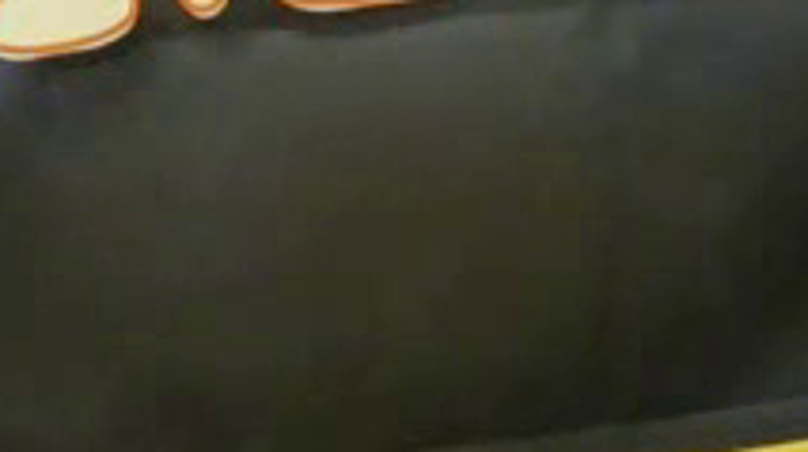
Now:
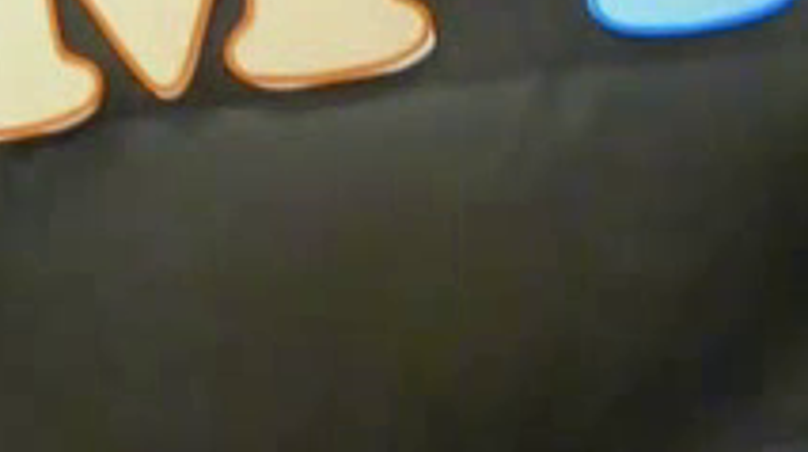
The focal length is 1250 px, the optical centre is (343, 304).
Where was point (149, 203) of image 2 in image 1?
[185, 124]
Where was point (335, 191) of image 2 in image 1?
[376, 118]
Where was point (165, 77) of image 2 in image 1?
out of view
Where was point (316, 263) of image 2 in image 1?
[354, 193]
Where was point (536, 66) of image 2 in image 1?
out of view
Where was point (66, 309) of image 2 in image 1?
[99, 234]
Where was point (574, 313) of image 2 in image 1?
[615, 250]
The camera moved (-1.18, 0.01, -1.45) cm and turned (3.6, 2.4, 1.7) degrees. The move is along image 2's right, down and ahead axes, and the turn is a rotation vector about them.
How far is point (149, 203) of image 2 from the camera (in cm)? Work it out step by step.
In image 1: (185, 124)
Lens distortion: too large to triangulate
Estimated depth ~ 85.1 cm
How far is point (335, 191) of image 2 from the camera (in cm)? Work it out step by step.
In image 1: (376, 118)
Lens distortion: too large to triangulate
Estimated depth ~ 85.7 cm
